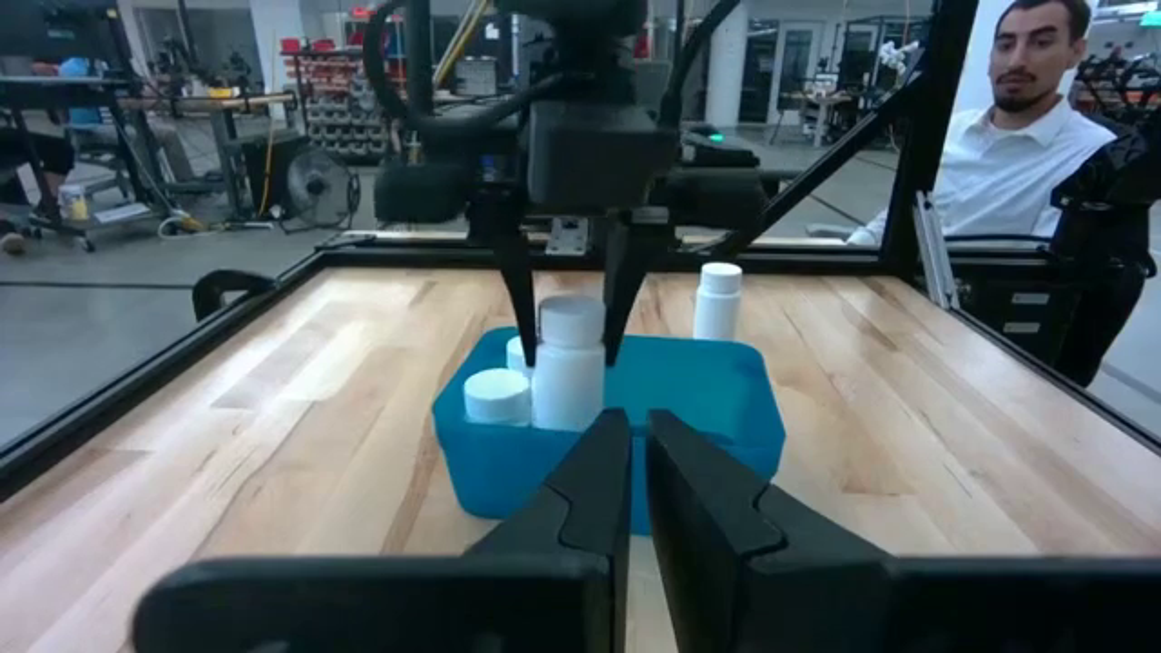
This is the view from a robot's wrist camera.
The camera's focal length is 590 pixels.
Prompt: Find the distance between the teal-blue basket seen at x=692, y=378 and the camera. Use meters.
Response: Looks like 0.418 m.

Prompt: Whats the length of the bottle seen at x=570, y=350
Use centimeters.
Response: I make the bottle seen at x=570, y=350 about 7.4 cm.

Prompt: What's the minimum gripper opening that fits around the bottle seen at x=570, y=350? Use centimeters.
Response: About 3.7 cm, judging by the image.

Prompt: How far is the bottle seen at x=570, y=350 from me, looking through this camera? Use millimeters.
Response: It's about 311 mm away.

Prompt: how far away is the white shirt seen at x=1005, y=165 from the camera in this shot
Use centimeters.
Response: Looks like 111.4 cm.

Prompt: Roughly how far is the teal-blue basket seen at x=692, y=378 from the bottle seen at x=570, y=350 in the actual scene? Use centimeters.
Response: They're about 13.8 cm apart.

